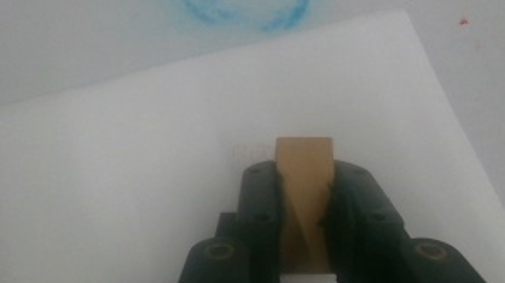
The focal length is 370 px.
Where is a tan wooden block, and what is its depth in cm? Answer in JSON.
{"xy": [304, 184], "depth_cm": 9.6}
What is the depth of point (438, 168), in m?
0.126
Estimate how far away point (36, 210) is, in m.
0.108
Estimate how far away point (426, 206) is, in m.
0.122
